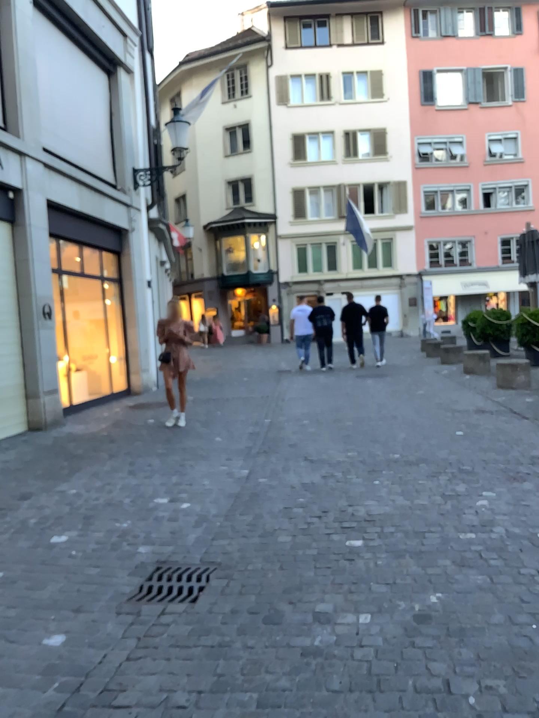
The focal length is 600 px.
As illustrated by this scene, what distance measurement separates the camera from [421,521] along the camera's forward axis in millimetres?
3734

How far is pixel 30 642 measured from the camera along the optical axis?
8.57ft

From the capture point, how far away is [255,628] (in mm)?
2588

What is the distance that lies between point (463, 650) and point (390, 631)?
301mm

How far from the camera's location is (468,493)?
13.8 feet

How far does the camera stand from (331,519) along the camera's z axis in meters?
3.91

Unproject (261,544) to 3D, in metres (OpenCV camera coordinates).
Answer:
(-0.04, 1.15, 3.58)

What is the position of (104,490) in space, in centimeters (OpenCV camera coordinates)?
(-132, 112, 484)

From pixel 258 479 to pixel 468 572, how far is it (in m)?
2.21

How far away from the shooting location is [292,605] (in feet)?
9.07

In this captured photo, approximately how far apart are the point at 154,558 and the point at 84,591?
490 mm

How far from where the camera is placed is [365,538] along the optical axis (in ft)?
11.6

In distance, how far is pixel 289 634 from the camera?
2.51 metres

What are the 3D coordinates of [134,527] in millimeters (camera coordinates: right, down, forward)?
(-889, 1174, 4012)

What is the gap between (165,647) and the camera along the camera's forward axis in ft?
8.18
